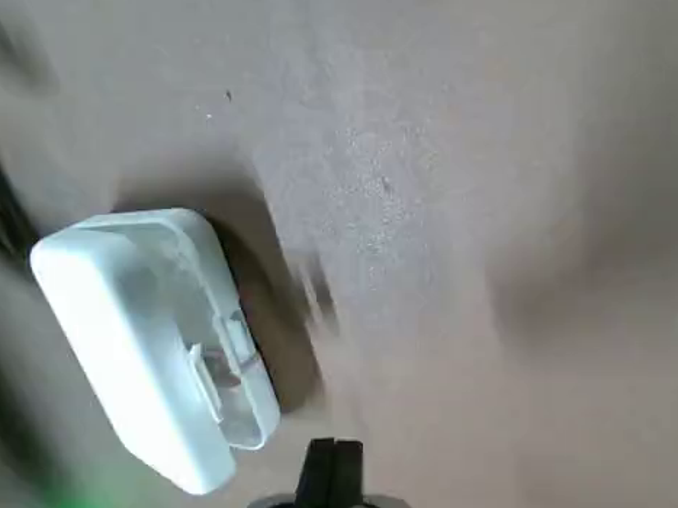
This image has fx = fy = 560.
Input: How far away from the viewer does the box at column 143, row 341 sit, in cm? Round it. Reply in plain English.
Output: The estimated depth of the box at column 143, row 341 from the camera is 21cm.
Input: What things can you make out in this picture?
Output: A white plastic case, a dull surface and black gripper tips
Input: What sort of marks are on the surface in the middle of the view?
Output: Small pale specks and a few dark spots
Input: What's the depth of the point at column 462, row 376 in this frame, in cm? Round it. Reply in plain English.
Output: The z-distance from the camera to the point at column 462, row 376 is 19cm.
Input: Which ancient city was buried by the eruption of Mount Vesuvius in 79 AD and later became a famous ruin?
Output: Pompeii was buried by that eruption.
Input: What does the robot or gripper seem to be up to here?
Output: It seems to be approaching or moving near a container, though the exact task isn't clear.
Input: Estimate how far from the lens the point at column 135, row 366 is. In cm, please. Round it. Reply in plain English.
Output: The image puts the point at column 135, row 366 at a depth of 21cm.
